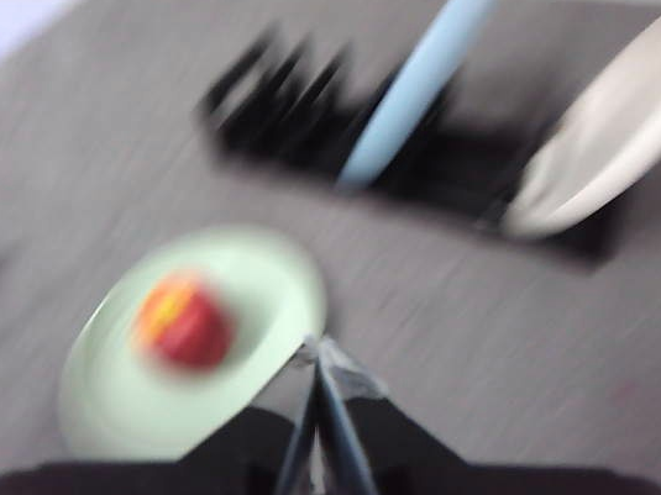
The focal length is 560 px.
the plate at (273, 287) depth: 48.6 cm
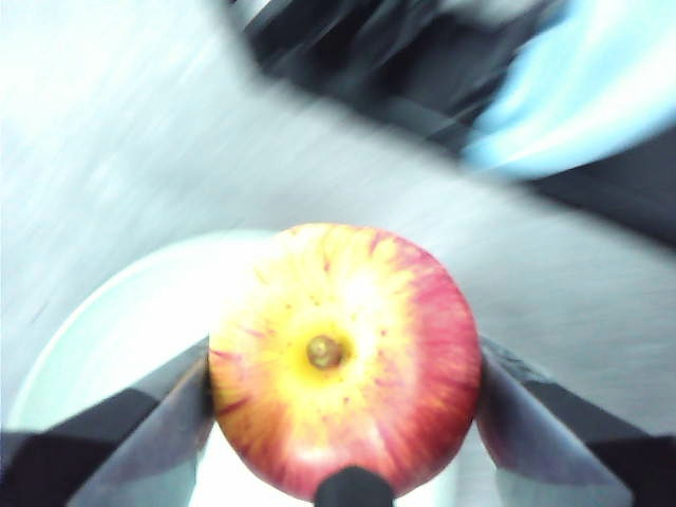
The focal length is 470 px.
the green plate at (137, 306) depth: 27.8 cm
